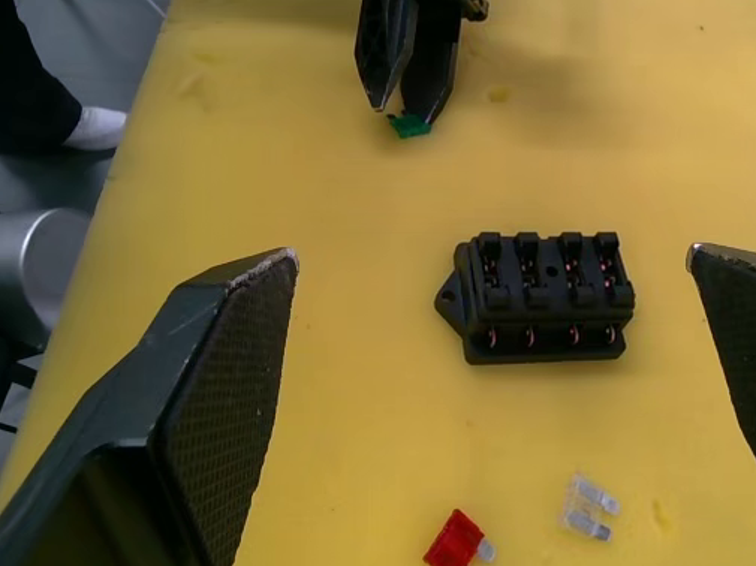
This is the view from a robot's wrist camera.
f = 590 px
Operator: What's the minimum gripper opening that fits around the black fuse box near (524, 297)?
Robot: Approximately 1.9 in.
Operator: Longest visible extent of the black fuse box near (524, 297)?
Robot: Approximately 3.0 in.
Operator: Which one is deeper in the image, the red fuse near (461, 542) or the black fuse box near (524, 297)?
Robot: The black fuse box.
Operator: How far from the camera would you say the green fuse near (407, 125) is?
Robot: Approximately 11.4 in.
